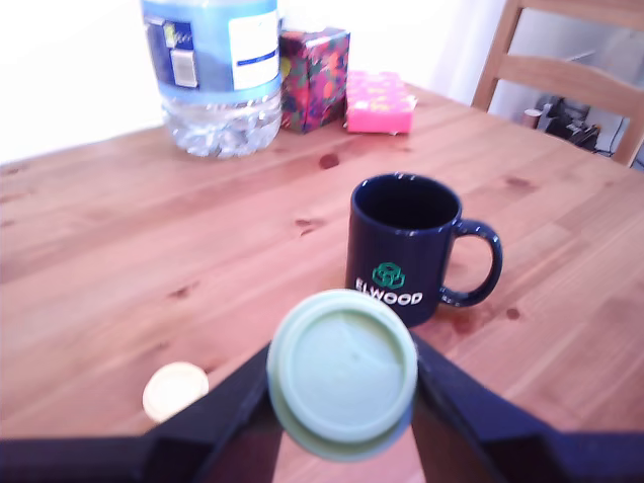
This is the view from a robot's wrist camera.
Looking at this photo, is the spot at (x=97, y=316) or the spot at (x=259, y=16) farther from where the picture was taken?
The spot at (x=259, y=16) is deeper.
Give me the range from the camera to the grey-teal pod. Write null for anything that's not in the picture.
Close to 3.9 in.
Depth estimate for the spot at (x=194, y=266), please.
That's 16.5 in.
